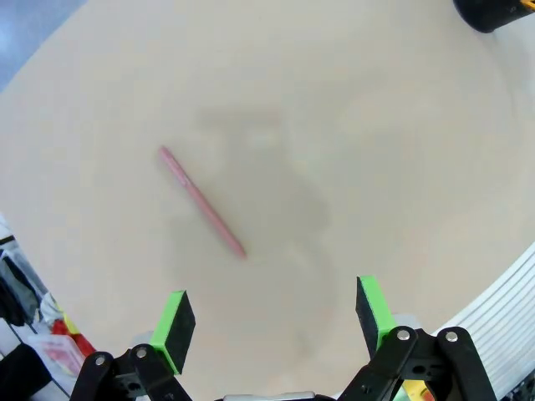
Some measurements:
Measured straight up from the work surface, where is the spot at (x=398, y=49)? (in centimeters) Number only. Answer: 0.0
